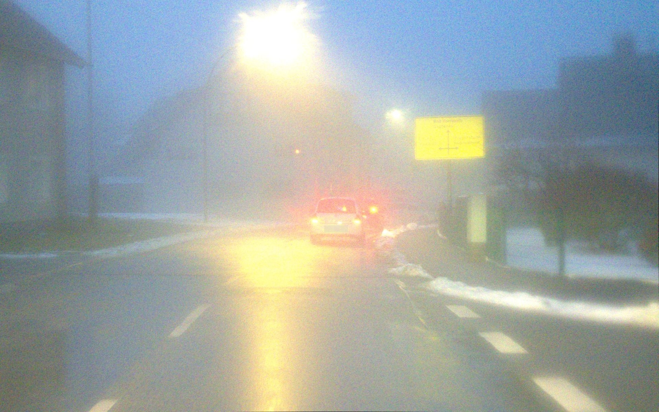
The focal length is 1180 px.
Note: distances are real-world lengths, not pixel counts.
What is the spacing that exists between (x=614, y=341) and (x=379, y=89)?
3596 centimetres

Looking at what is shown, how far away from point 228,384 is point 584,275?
10961 mm

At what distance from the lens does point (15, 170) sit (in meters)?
33.2

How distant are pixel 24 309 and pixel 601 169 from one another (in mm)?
13498

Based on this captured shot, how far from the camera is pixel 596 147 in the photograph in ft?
89.4

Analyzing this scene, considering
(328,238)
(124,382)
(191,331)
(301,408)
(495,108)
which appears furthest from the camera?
(495,108)

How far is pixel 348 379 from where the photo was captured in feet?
29.1

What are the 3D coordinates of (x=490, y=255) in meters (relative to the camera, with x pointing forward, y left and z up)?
(24.05, -3.35, -1.08)

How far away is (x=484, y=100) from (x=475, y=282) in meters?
30.2

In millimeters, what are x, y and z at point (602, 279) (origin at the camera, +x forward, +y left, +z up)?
(17661, -4134, -1158)

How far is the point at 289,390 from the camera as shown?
338 inches

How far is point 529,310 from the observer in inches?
559

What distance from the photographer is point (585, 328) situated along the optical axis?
12429 millimetres

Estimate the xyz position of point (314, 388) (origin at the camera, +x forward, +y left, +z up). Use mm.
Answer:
(8716, 95, -1370)

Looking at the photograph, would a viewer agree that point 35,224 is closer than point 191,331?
No

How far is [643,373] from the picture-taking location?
9547 mm

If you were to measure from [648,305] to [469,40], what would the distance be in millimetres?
33722

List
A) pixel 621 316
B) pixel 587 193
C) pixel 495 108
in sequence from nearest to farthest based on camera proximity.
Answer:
pixel 621 316 < pixel 587 193 < pixel 495 108

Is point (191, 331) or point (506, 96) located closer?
point (191, 331)

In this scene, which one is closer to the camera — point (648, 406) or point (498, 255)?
point (648, 406)

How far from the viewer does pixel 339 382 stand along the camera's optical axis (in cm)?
883

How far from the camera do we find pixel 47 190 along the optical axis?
36097 millimetres

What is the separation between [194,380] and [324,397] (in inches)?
47.6
